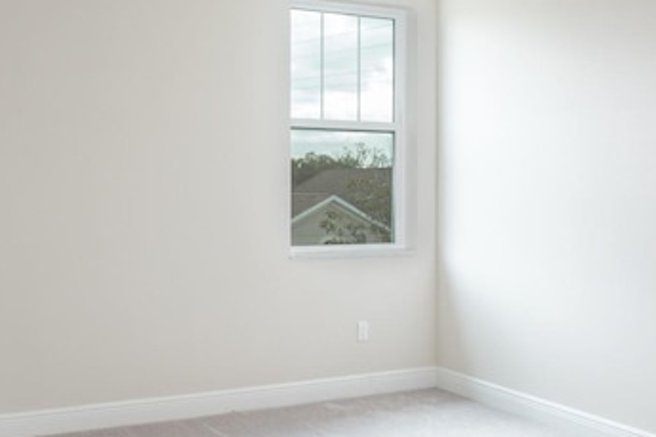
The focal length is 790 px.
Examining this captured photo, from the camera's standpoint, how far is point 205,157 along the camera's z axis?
432 centimetres

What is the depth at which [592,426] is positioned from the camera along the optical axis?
4.17 m

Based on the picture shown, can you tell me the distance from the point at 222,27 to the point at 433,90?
1511 mm

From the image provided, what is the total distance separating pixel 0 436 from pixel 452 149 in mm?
3108

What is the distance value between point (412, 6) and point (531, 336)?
213 cm

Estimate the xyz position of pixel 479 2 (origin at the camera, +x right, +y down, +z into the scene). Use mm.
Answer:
(883, -1279, 4830)

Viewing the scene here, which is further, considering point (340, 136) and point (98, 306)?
point (340, 136)

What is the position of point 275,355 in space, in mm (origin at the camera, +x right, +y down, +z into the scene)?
(-311, 798, 4593)

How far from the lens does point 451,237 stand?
5.09 meters

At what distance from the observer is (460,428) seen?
429 centimetres

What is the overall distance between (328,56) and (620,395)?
2439mm

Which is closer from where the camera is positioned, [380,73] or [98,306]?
[98,306]

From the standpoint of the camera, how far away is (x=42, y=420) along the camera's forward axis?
3848mm

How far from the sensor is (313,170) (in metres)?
4.80

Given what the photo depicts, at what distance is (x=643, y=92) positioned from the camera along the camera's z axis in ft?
12.9

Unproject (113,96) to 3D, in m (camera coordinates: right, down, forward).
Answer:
(-1.12, -0.64, 4.02)

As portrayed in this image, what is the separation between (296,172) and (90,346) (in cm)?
159

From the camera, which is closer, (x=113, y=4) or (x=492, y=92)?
(x=113, y=4)

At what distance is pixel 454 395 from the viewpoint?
196 inches

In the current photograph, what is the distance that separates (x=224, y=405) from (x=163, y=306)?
2.22 feet

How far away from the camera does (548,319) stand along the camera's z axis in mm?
4433
